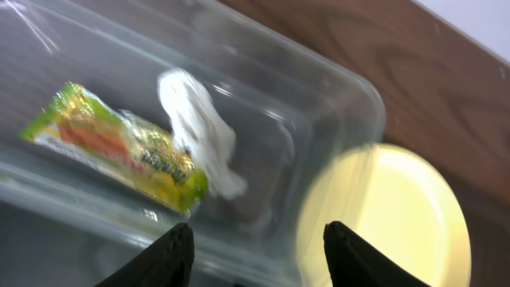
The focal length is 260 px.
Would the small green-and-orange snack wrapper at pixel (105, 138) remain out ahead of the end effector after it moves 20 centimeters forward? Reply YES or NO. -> NO
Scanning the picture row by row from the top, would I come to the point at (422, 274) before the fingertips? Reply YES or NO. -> NO
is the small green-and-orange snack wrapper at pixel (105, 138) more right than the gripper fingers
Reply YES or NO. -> NO
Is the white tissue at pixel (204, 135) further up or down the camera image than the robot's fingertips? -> up
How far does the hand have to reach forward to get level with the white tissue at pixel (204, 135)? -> around 12.5 centimeters
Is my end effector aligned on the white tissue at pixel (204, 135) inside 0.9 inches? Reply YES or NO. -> NO
